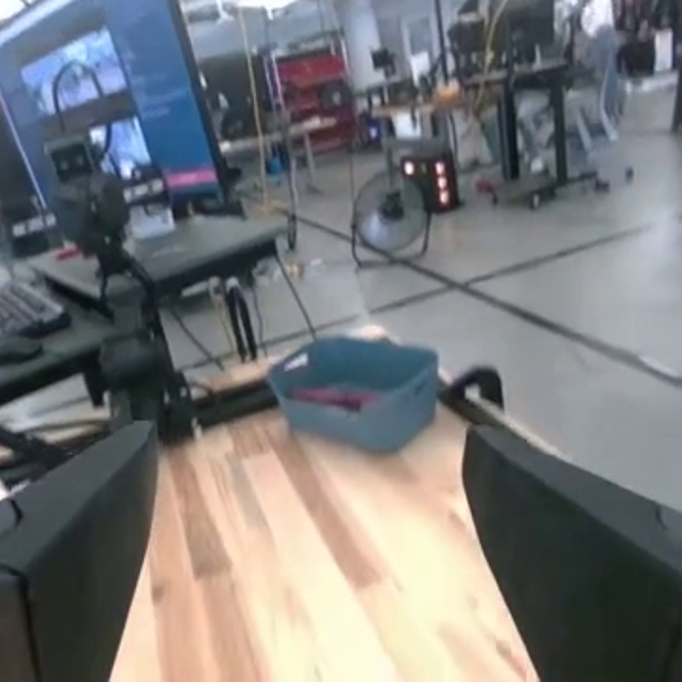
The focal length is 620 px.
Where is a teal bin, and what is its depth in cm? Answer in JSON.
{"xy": [353, 366], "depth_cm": 86.1}
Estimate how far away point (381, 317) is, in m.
3.469
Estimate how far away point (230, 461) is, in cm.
78.4
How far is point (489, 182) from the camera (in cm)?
533.2
